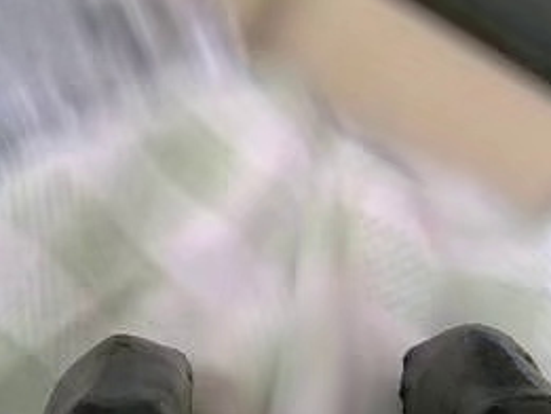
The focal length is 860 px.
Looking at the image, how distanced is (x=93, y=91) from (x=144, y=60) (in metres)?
0.01

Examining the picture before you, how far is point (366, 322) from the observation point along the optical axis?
0.11 m

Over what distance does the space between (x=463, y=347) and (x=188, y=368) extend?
0.03 metres

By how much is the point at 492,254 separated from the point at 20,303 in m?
0.07

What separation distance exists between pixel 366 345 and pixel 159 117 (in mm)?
47

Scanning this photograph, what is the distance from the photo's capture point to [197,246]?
115mm

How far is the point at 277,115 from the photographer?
138 mm

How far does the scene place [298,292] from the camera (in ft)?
0.37

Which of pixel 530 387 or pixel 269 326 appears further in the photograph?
pixel 269 326

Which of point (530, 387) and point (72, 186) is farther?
point (72, 186)

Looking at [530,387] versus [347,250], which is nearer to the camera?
[530,387]

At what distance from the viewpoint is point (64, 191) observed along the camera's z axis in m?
0.11

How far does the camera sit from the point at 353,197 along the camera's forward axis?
0.13 meters

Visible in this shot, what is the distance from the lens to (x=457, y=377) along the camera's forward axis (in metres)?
0.09

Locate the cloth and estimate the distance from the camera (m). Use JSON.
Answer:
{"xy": [292, 343], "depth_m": 0.107}

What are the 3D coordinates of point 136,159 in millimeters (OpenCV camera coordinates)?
(-20, -7, 122)

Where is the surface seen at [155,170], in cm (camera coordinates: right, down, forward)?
(-1.7, -0.5, 12.2)

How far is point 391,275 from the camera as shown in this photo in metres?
0.12
